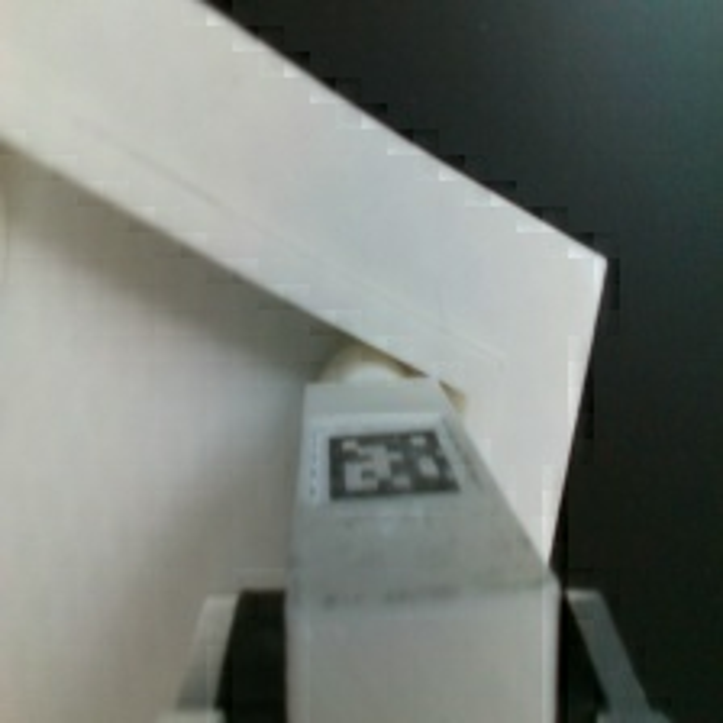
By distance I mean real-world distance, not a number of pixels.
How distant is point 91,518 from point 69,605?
0.055 ft

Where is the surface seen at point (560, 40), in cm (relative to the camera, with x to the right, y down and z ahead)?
(5.4, -5.0, 14.3)

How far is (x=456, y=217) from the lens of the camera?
4.61 inches

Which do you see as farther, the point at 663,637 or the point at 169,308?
the point at 663,637

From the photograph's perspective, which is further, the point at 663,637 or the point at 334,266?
the point at 663,637

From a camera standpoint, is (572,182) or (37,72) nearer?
(37,72)

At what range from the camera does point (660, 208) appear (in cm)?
15.1

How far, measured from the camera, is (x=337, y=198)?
114 millimetres

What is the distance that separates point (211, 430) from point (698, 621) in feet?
0.52

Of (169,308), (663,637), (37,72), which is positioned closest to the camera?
(37,72)

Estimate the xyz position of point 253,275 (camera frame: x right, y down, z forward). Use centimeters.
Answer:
(-2.5, -1.0, 11.4)

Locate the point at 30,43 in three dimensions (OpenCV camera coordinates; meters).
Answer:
(-0.070, -0.036, 0.105)

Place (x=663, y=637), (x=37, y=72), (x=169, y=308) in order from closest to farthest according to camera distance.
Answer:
(x=37, y=72)
(x=169, y=308)
(x=663, y=637)

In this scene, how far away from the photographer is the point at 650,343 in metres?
0.16

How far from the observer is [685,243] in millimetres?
153

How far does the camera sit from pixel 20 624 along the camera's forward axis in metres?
0.15

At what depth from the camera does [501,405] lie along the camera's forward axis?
0.12m

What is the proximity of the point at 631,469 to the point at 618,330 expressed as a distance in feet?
0.08

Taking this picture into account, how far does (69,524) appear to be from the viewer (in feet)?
0.47

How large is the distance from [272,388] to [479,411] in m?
0.06

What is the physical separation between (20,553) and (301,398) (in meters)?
0.08

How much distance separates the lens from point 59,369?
13.9 centimetres

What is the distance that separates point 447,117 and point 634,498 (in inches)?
3.52
